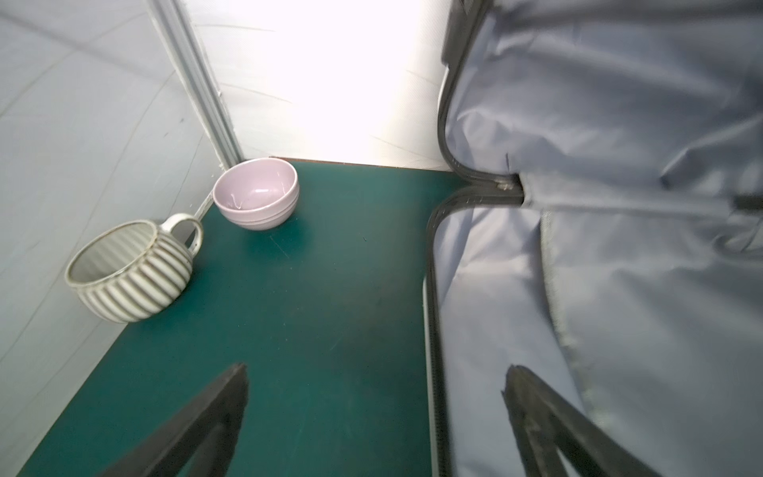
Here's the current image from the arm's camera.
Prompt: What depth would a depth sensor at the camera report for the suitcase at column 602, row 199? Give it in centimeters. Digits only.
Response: 28.0

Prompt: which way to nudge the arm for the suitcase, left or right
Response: right

